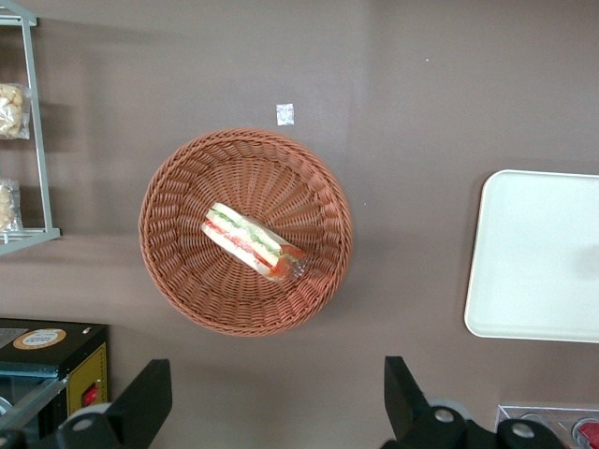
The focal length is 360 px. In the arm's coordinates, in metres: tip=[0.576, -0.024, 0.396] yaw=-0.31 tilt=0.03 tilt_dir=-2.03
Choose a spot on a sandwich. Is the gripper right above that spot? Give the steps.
Sandwich: at (254, 242)
Going straight down, the gripper lands at: (293, 215)
Error right in the image ≈ -0.049 m
Error up in the image ≈ -0.022 m
Image right, in the arm's axes = (cos(yaw), sin(yaw)) = (cos(-0.31), sin(-0.31)) = (0.952, -0.305)
Image up, in the arm's axes = (-sin(yaw), cos(yaw)) = (0.305, 0.952)
Move = error right · image right + error up · image up = -0.049 · (0.952, -0.305) + (-0.022) · (0.305, 0.952) = (-0.053, -0.006) m
New position = tip + move = (0.576, -0.024) + (-0.053, -0.006) = (0.523, -0.030) m
Distance to move = √((-0.053)² + (-0.006)²) = 0.053 m
Lined up (within 0.02 m)? 0.053 ≥ 0.02, so no
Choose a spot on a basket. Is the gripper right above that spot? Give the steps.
Basket: at (177, 281)
Going straight down, the gripper lands at: (293, 215)
Error right in the image ≈ -0.172 m
Error up in the image ≈ -0.092 m
Image right, in the arm's axes = (cos(yaw), sin(yaw)) = (cos(-0.31), sin(-0.31)) = (0.952, -0.305)
Image up, in the arm's axes = (-sin(yaw), cos(yaw)) = (0.305, 0.952)
Move = error right · image right + error up · image up = -0.172 · (0.952, -0.305) + (-0.092) · (0.305, 0.952) = (-0.192, -0.035) m
New position = tip + move = (0.576, -0.024) + (-0.192, -0.035) = (0.384, -0.059) m
Distance to move = √((-0.192)² + (-0.035)²) = 0.195 m
Lined up (within 0.02 m)? 0.195 ≥ 0.02, so no
